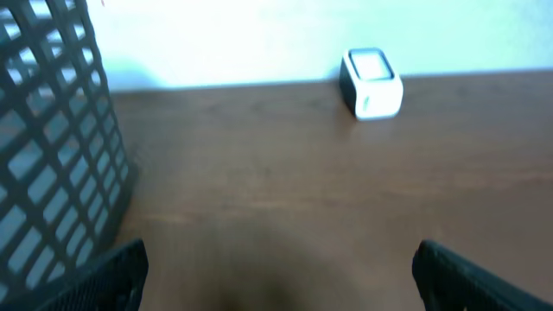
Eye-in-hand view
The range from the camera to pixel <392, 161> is 42.9 centimetres.
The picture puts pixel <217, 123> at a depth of 49.9 centimetres.
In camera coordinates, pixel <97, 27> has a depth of 49.1 centimetres.
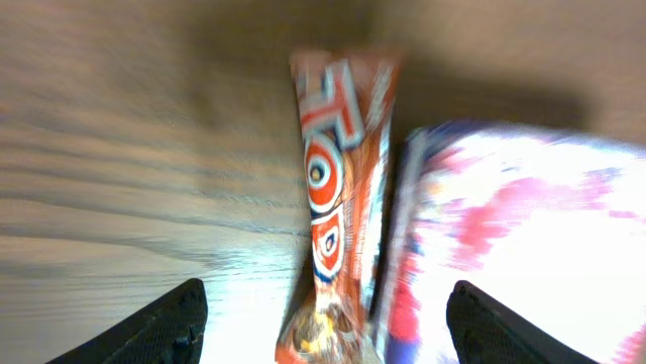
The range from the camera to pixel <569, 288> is 13.6 centimetres.
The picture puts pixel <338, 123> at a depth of 12.6 centimetres.
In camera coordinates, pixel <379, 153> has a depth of 13.2 centimetres.
